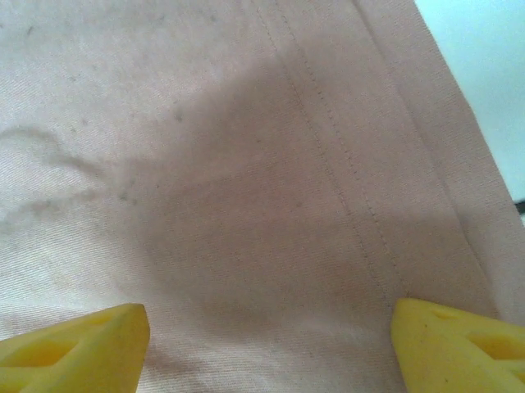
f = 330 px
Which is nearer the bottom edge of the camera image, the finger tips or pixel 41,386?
Pixel 41,386.
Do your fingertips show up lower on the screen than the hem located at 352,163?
Yes.
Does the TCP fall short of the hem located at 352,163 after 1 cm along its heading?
Yes.
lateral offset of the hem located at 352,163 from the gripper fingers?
Right by 1 in.
